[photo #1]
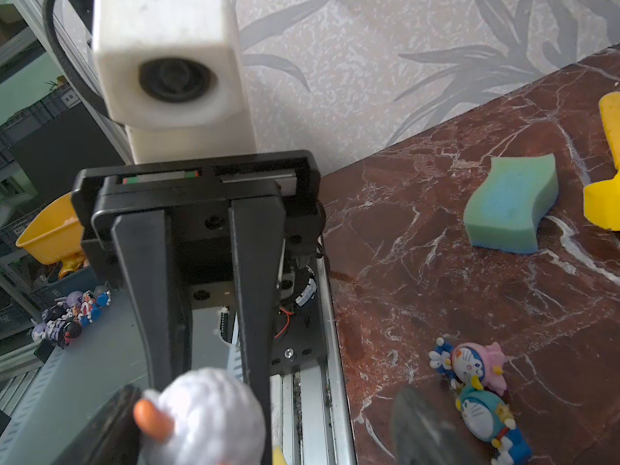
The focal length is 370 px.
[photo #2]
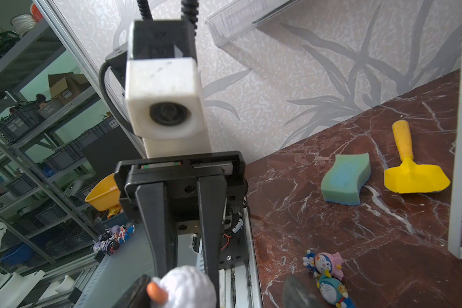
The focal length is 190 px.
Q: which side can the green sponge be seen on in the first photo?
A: right
